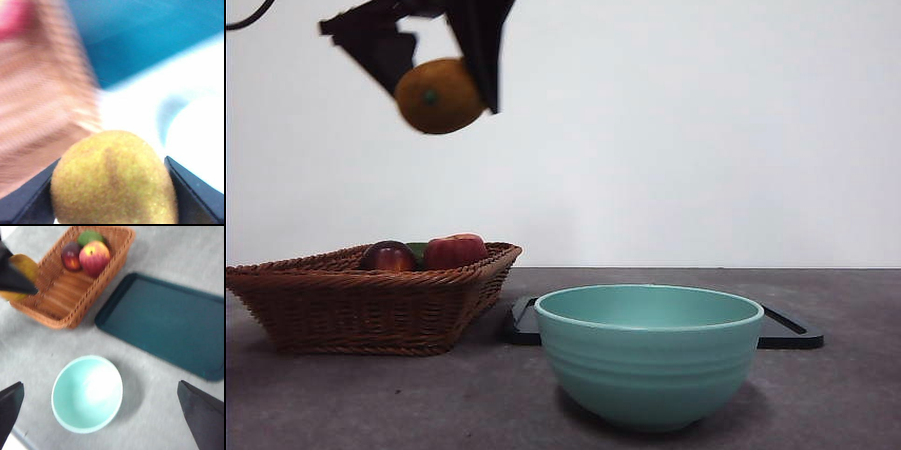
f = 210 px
Operator: Distance of the dark teal tray at pixel column 177, row 326 from the lens, in meters? No need to be exact. Digits only.
Robot: 0.40
Operator: Depth estimate for the red apple at pixel column 94, row 256, please. [meters] No need to be exact. Digits only.
Robot: 0.45
Operator: is the dark purple-red fruit at pixel column 71, row 255 nearer to camera compared to the bowl at pixel column 87, row 394
Robot: No
Operator: how far away is the basket at pixel column 73, row 286 from the camera in this shot
[meters] No need to be exact. Digits only.
Robot: 0.52
Operator: Distance of the green fruit at pixel column 90, row 236 from the lens, in meters? No need to be exact. Digits only.
Robot: 0.50
Operator: Determine whether the surface at column 53, row 320 is positioned at a distance of less than 1 meter from the camera.
Robot: Yes
Operator: Along the viewing direction, how far away is the surface at column 45, row 419, in meters? No need to be exact. Digits only.
Robot: 0.39
Operator: Need the farther of the surface at column 193, row 341 and the surface at column 133, row 273 from the camera.
Robot: surface at column 133, row 273
